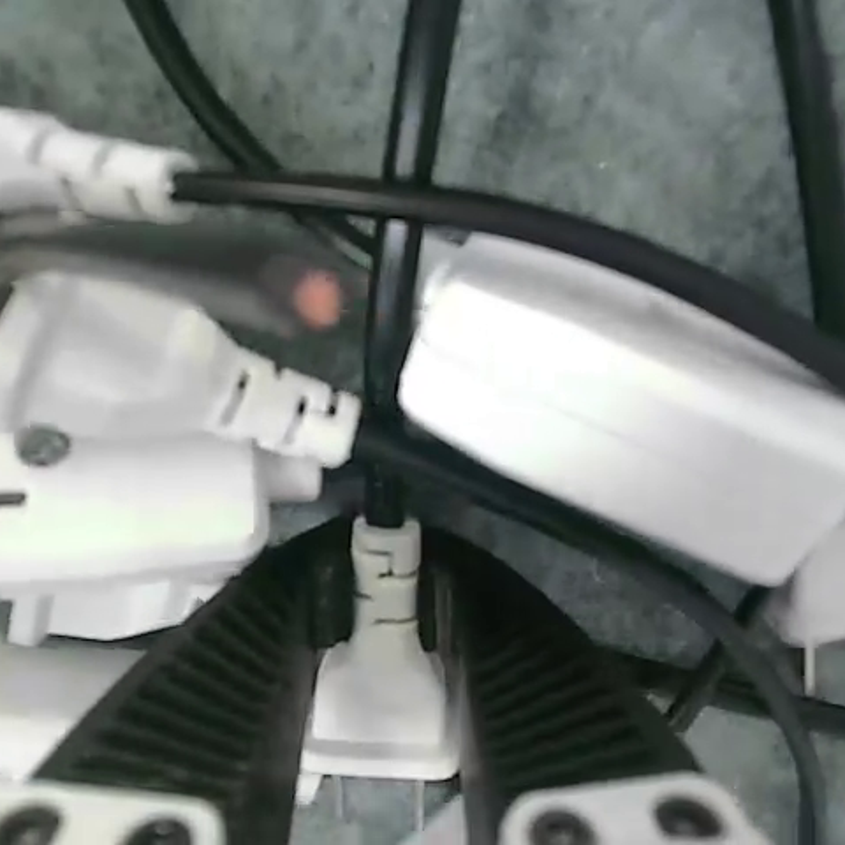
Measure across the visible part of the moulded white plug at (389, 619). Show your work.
Real size ≈ 3.9 cm
Edges: (379, 776), (395, 528)
Size in pixels = sqrt((395 - 379)^2 + (776 - 528)^2) = 249 px
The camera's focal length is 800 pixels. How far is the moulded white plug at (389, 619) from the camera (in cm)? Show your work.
Depth = focal length * real size / size in pixels = 800 * 3.9 / 249 = 12.5 cm
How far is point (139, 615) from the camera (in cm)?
13.5
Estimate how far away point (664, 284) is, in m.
0.10
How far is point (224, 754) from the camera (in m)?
0.08
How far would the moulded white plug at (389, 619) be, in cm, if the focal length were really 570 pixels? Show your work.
Depth = focal length * real size / size in pixels = 570 * 3.9 / 249 = 8.9 cm
